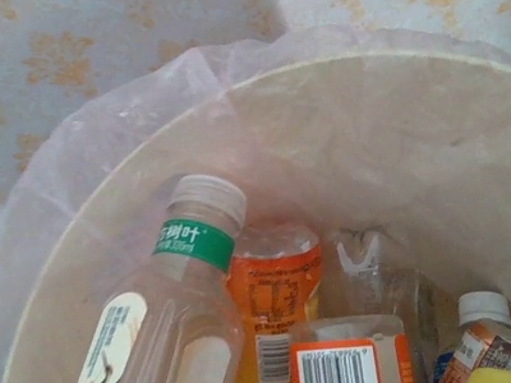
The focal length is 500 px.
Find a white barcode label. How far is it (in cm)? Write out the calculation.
Pixel: (334, 375)
Edges: (300, 379), (376, 374)
Apparent size = sqrt((376 - 300)^2 + (379 - 374)^2) = 76 px
Physical size: about 3.5 cm
Depth = focal length * physical size / apparent size = 500 * 3.5 / 76 = 23.0 cm
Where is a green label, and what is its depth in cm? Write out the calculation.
Pixel: (187, 238)
Edges: (161, 233), (231, 251)
Apparent size = sqrt((231 - 161)^2 + (251 - 233)^2) = 72 px
Physical size: about 3.6 cm
Depth = focal length * physical size / apparent size = 500 * 3.6 / 72 = 25.0 cm
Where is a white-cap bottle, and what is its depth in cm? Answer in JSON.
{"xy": [477, 305], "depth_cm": 29.7}
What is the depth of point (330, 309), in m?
0.291
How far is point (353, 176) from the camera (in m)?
0.277
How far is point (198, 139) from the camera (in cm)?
24.9
